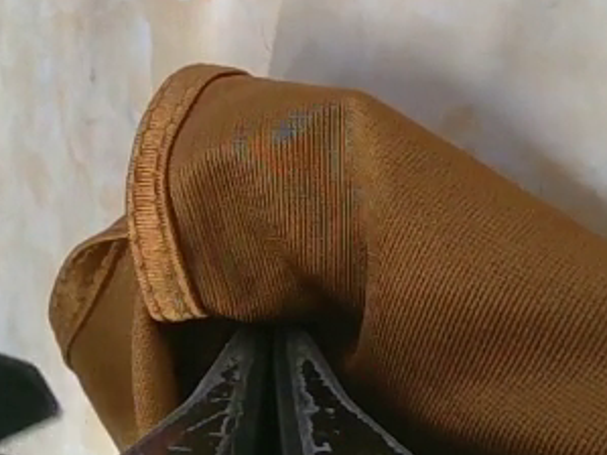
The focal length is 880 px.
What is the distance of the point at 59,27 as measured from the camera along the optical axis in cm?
23.3

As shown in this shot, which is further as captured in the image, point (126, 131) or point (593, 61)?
point (126, 131)

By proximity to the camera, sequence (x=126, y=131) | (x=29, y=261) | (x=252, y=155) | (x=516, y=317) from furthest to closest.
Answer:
(x=29, y=261) → (x=126, y=131) → (x=252, y=155) → (x=516, y=317)

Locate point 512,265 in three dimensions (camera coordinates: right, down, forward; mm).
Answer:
(24, 4, 102)

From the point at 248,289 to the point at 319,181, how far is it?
21 millimetres

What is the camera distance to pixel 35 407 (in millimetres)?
165

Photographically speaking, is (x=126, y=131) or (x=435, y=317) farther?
(x=126, y=131)

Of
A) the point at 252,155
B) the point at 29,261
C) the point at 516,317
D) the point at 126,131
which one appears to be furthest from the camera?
the point at 29,261

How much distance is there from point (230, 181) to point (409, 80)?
30 mm

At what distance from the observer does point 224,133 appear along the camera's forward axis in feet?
0.41

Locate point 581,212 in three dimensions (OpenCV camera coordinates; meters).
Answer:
(0.034, -0.002, 0.108)

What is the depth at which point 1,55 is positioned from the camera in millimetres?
274

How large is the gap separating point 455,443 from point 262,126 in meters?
0.05

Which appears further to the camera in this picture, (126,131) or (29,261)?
(29,261)

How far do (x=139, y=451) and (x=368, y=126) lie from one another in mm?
51

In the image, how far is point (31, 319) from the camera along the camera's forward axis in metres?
0.28

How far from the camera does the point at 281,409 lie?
109mm

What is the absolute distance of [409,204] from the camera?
110 mm

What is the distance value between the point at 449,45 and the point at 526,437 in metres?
0.05

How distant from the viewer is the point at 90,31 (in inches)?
8.57

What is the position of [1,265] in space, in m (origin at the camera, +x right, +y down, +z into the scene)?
(-0.103, 0.013, 0.298)

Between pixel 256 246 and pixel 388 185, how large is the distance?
2.4cm

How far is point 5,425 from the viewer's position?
16.5cm
